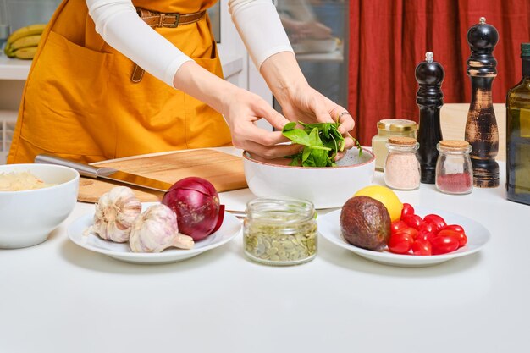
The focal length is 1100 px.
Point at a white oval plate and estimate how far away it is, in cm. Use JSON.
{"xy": [143, 256], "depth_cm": 135.0}
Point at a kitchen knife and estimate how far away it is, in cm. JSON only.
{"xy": [104, 173], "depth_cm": 171.5}
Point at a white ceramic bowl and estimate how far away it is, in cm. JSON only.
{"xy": [311, 179], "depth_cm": 155.5}
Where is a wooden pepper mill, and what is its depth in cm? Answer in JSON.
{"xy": [483, 105], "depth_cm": 173.3}
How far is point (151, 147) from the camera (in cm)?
208.3
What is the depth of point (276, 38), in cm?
195.8
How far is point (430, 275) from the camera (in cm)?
135.0
